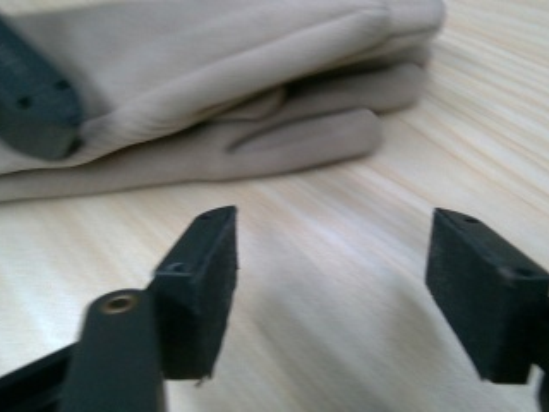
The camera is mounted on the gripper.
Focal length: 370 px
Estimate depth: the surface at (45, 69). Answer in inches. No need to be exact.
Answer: 4 in
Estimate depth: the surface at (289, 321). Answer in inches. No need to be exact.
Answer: 5 in
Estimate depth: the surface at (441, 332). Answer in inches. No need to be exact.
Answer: 4 in
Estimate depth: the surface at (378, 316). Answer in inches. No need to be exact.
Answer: 4 in
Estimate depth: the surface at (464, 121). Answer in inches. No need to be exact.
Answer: 6 in
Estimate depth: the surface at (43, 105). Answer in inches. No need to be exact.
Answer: 4 in
